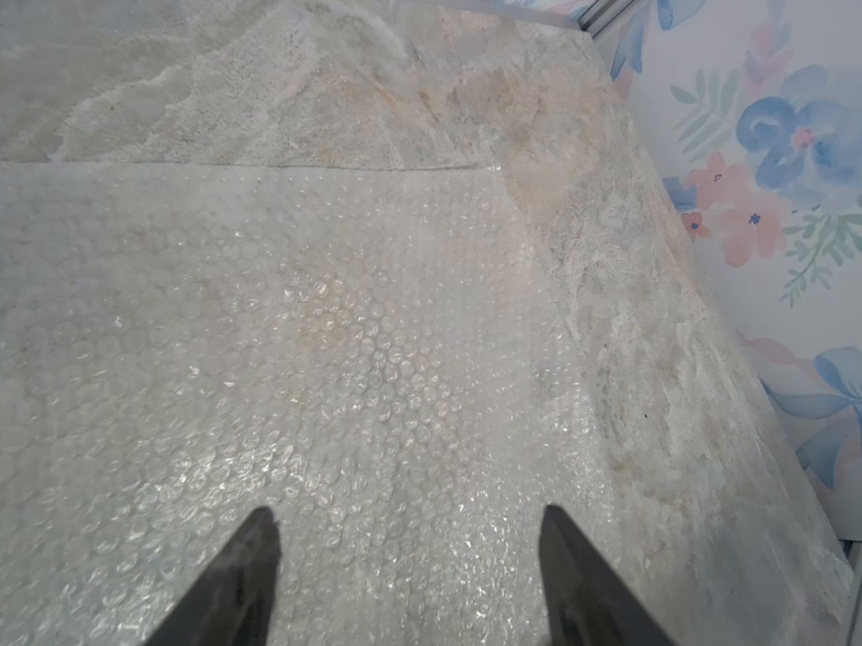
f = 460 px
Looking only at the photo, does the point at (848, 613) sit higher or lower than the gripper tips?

lower

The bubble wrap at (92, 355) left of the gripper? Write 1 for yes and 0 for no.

1

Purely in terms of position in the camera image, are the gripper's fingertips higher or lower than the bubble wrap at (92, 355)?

lower

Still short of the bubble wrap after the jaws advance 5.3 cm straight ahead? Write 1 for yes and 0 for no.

1

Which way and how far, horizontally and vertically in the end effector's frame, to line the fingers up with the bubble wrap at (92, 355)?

14.3 cm left, 4.1 cm down

